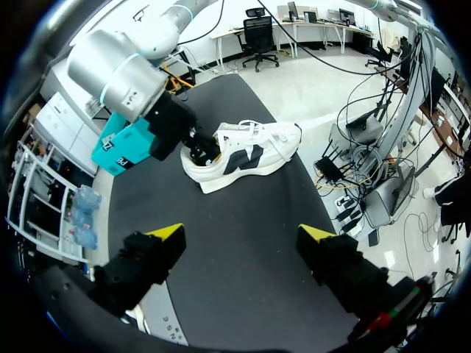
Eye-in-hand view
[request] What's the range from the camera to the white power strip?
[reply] ~81 centimeters
